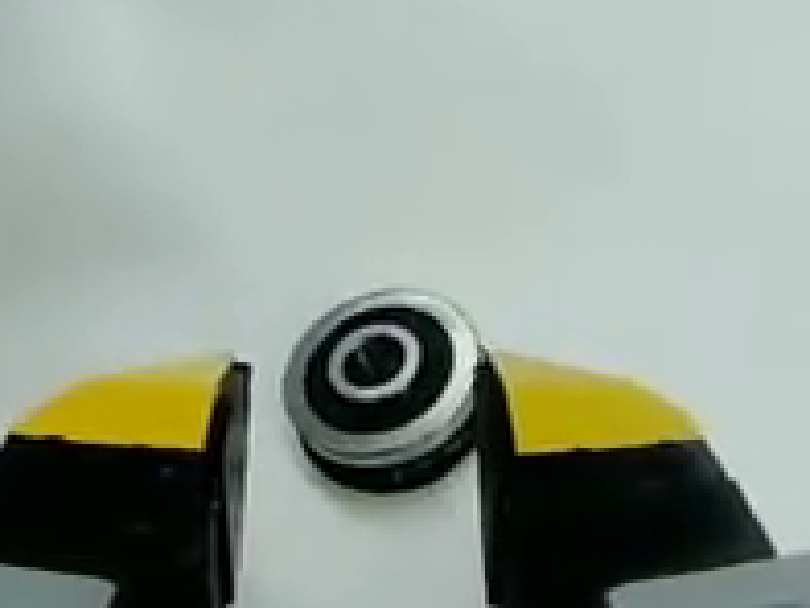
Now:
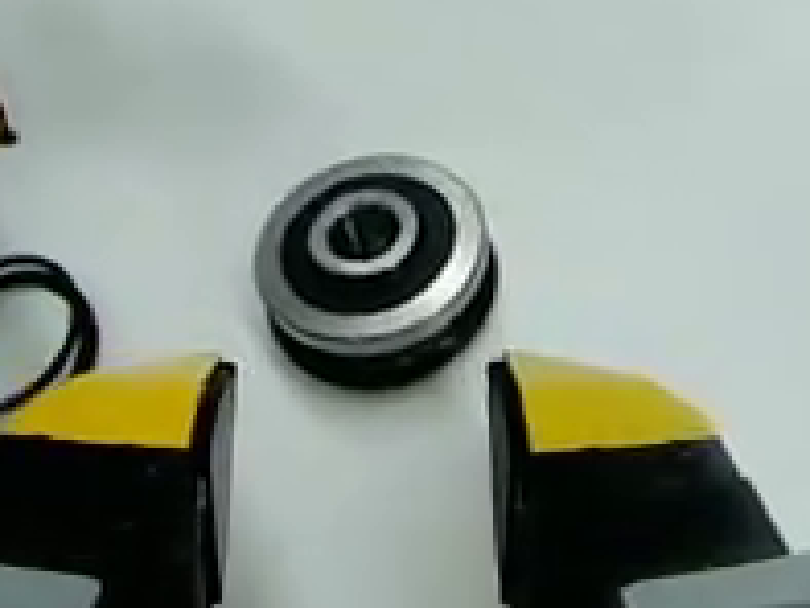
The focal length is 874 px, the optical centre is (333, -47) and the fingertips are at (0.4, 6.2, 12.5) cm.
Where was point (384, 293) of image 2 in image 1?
[394, 414]
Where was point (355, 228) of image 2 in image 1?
[367, 357]
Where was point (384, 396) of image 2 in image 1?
[397, 497]
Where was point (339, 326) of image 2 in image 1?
[357, 444]
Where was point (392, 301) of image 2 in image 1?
[401, 420]
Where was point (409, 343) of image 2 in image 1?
[417, 454]
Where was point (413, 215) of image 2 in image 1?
[415, 343]
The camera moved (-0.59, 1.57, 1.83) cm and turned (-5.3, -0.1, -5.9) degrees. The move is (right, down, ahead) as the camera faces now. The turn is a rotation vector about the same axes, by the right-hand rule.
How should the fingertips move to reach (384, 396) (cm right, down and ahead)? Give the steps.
Match in image 1: (397, 497)
Lens distortion: too large to triangulate
Estimated depth ≈ 13.6 cm
Right of the camera ≈ 0.9 cm
Down from the camera ≈ 7.6 cm
From the fingertips = (right, down, depth) - fingertips = (0.9, 7.6, 13.6) - (0.4, 6.2, 12.5) = (0.5, 1.4, 1.1) cm
Would closing now pinch that exact spot? maybe
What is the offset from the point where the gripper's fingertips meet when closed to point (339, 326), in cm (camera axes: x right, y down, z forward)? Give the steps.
Match in image 1: (357, 444)
Lens distortion: too large to triangulate
Estimated depth ≈ 13.3 cm
Right of the camera ≈ 0.1 cm
Down from the camera ≈ 6.1 cm
From the fingertips = (right, down, depth) - fingertips = (0.1, 6.1, 13.3) - (0.4, 6.2, 12.5) = (-0.3, -0.1, 0.8) cm
Would closing now pinch that exact spot? maybe
